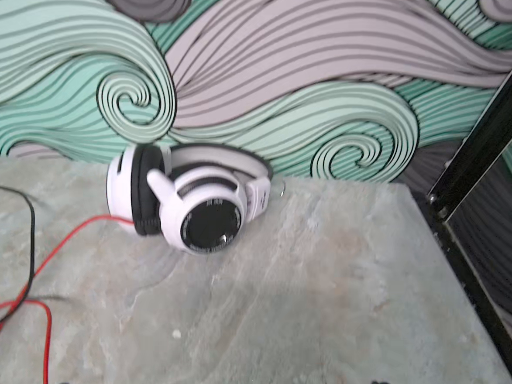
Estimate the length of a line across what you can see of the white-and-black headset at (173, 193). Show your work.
True size ≈ 18.1 cm
Edge pixels: (107, 182), (265, 209)
Size in the image = sqrt((265 - 107)^2 + (209 - 182)^2) = 160 px
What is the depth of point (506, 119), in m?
0.361
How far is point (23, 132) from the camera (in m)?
0.464
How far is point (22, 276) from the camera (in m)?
0.324
